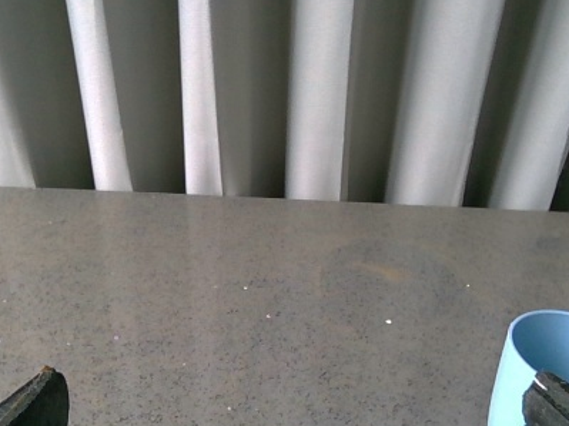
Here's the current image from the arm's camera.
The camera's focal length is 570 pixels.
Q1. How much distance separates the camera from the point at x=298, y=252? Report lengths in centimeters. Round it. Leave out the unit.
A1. 63

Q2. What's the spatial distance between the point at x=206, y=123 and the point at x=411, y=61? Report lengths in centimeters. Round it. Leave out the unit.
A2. 25

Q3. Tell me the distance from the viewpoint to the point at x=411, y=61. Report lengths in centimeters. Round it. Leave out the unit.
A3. 68

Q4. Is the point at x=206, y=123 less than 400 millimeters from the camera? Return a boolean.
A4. False

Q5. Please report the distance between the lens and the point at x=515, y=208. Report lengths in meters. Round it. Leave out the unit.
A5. 0.77

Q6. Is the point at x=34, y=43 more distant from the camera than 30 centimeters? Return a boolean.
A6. True

